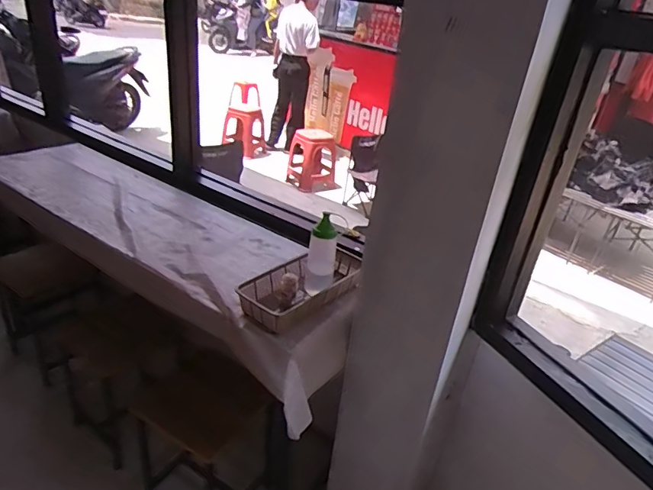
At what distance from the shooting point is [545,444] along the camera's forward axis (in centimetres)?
131.0

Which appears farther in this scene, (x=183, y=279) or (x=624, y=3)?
(x=183, y=279)

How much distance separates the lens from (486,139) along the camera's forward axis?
2.647 feet

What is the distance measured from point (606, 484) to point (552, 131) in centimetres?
92.6

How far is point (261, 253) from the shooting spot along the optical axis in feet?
4.526

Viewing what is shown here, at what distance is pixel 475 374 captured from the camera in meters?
1.453

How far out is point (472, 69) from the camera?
777 millimetres

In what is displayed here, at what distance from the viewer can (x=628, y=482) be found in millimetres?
1169

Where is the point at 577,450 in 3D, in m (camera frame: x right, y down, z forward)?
(0.676, 0.553, 1.261)

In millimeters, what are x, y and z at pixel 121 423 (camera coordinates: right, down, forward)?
(-676, 588, 1549)

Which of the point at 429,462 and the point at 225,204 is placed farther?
the point at 225,204

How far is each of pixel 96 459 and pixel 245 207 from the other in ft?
3.805

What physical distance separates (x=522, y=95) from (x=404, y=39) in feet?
0.712

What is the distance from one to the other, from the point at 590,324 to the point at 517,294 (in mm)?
1782

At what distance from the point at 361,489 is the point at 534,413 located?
0.540m

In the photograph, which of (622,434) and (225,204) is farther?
(225,204)

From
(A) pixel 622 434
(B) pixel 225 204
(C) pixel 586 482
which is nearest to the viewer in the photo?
(A) pixel 622 434

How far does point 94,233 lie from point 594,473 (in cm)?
151.9

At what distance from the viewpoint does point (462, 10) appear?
75.4 centimetres

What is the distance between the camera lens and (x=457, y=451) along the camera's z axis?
4.688ft

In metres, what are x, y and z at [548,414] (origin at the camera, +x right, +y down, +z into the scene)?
(0.628, 0.479, 1.329)

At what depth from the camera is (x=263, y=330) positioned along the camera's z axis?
1.033 metres

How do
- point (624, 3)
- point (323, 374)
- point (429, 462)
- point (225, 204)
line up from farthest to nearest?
1. point (225, 204)
2. point (429, 462)
3. point (323, 374)
4. point (624, 3)
